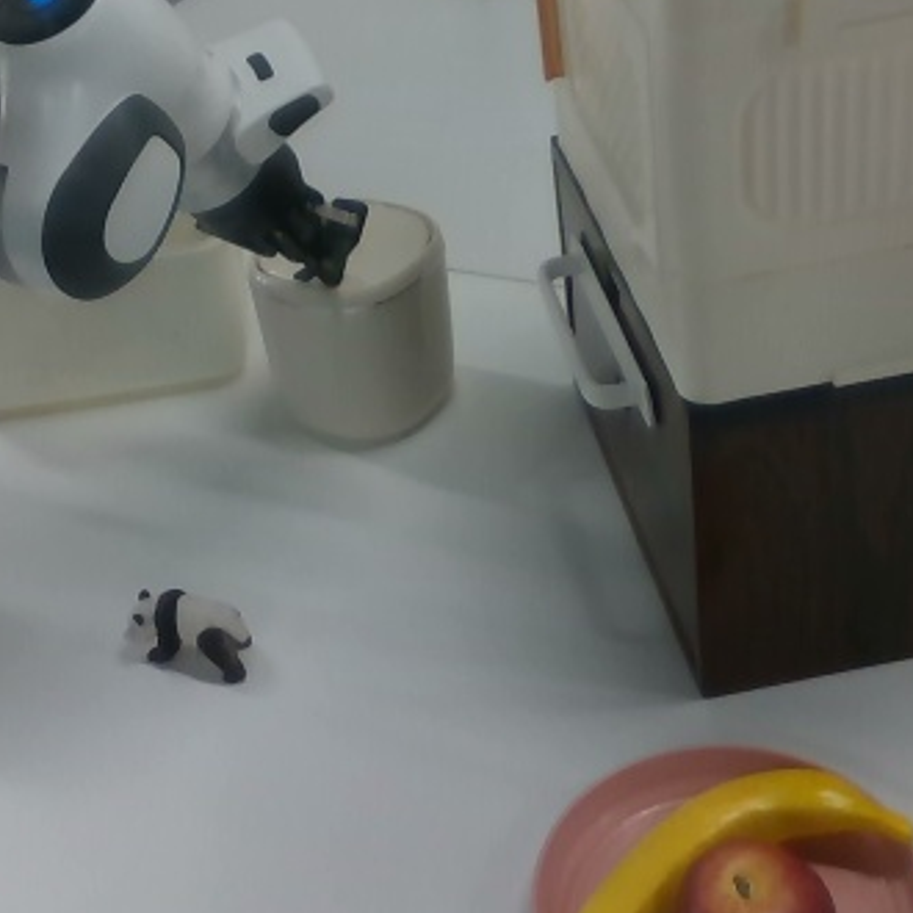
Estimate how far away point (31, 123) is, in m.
0.862
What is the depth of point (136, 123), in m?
0.882
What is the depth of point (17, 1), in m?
0.868
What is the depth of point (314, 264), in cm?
113.4
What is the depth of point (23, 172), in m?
0.864
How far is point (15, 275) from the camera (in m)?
0.890
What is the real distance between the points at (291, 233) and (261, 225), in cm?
4.6
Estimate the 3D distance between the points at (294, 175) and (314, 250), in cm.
8.3
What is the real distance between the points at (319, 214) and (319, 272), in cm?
9.3
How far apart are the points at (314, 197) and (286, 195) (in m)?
0.032
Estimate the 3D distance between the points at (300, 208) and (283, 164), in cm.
3.4
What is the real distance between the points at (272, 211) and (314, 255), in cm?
9.0
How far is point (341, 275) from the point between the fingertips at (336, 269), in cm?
1.7
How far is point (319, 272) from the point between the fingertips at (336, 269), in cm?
2.4
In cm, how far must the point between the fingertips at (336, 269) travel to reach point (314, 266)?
3.3
